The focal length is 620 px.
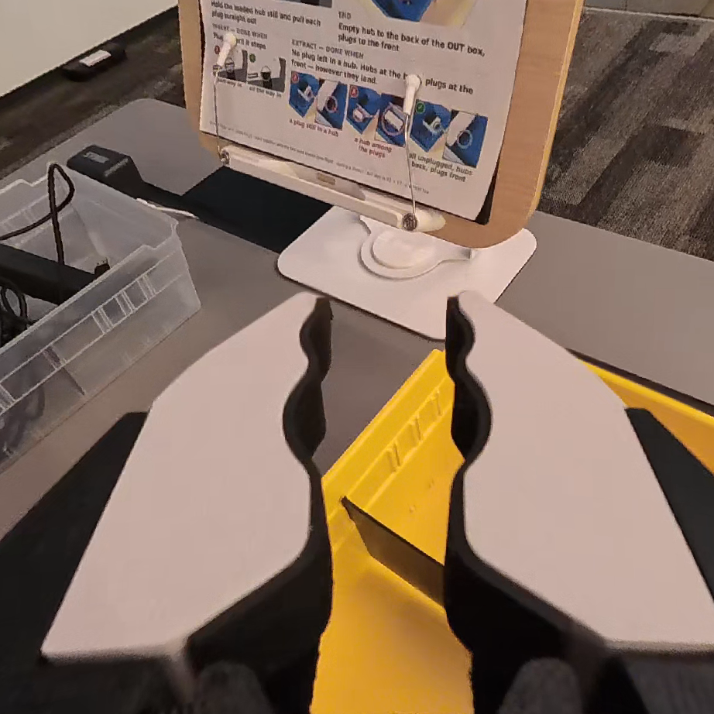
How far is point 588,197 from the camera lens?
1.74 metres

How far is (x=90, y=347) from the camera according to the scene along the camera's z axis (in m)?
0.54

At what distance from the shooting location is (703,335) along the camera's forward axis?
488 millimetres

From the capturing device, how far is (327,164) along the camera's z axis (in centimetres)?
46.5

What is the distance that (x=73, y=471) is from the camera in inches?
3.45

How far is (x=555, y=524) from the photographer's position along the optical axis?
0.08 m

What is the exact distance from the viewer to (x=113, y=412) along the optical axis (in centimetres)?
55.1

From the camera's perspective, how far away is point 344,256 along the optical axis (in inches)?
24.64
